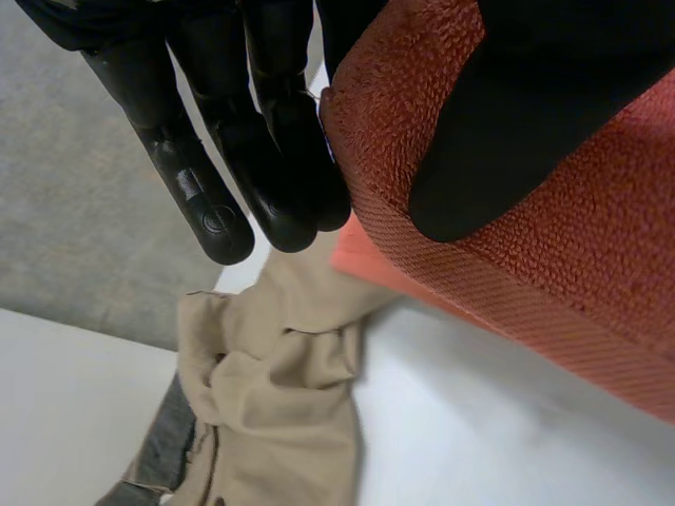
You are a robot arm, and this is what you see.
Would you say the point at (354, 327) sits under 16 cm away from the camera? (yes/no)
no
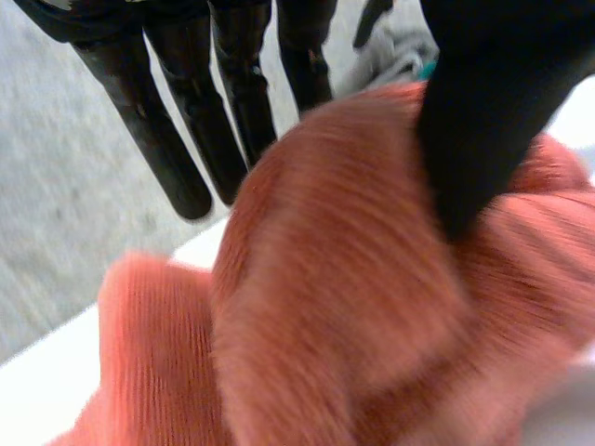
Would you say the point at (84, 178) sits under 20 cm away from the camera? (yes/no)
no
